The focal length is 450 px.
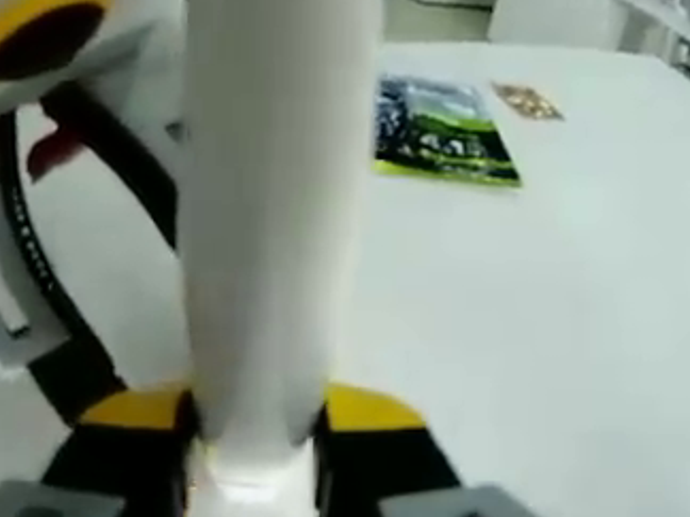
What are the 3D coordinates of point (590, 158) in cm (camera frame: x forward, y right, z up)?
(34.7, 22.4, 7.7)

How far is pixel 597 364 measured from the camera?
0.20 m

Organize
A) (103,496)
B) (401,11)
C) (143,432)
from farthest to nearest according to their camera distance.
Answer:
(401,11), (143,432), (103,496)

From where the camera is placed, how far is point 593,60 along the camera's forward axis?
0.58 meters

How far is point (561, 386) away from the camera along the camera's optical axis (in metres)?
0.19

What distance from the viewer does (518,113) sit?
37.7 cm

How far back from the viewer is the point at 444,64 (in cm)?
42.5

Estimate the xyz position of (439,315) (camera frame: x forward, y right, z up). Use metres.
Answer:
(0.212, 0.046, -0.028)

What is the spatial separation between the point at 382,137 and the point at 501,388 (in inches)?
7.44

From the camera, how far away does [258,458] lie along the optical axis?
0.10 metres

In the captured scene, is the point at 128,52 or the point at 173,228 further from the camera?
the point at 173,228

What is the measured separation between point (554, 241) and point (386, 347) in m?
0.14

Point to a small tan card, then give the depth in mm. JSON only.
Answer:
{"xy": [524, 101], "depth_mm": 402}

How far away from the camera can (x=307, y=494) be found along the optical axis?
146 mm

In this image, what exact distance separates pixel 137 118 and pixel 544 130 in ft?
1.19

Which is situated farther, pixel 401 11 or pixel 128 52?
pixel 401 11

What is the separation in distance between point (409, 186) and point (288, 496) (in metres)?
0.19

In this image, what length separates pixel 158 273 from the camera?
19.7 cm
